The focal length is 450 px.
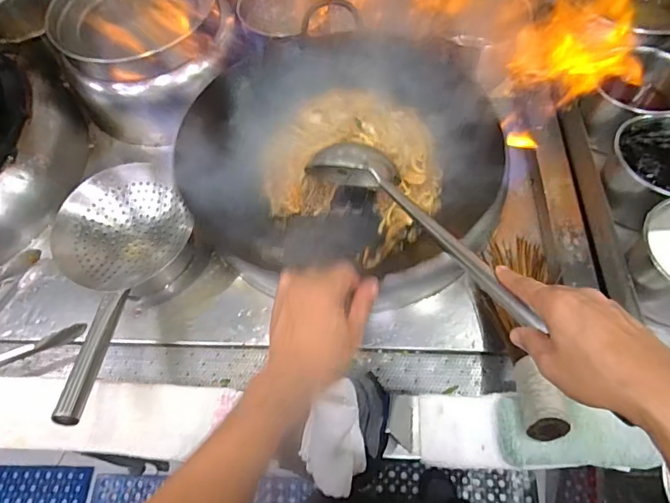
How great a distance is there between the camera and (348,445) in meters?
0.561

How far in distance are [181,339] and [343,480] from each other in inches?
14.36

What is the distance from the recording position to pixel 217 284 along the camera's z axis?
2.590ft

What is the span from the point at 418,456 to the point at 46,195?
80.9cm

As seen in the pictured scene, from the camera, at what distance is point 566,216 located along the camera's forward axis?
2.506 ft

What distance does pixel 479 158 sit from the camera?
1.953ft

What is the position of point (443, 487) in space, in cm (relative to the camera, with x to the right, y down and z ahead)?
(31.7, 69.3, 132.7)

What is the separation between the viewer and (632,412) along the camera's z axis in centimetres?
29.7

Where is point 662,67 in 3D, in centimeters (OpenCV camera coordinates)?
(53.3, -29.8, 73.6)

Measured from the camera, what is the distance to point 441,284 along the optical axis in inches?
29.82

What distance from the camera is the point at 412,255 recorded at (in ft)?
1.962

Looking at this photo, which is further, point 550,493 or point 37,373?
point 550,493

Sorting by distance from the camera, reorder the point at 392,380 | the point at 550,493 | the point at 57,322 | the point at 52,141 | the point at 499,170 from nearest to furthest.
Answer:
1. the point at 499,170
2. the point at 392,380
3. the point at 57,322
4. the point at 52,141
5. the point at 550,493

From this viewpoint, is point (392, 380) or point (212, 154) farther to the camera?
point (392, 380)

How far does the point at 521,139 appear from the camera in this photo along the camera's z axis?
0.666 metres

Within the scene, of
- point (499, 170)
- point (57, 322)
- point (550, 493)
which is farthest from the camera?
point (550, 493)

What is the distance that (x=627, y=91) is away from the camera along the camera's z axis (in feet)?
2.571

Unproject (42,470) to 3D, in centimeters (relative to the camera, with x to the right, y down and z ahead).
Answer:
(-91.8, 68.8, 142.1)

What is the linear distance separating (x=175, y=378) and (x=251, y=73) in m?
0.501

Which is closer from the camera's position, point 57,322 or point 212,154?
point 212,154

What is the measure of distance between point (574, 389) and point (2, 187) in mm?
930

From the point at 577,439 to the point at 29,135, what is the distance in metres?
1.028

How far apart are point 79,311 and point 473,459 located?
668 mm
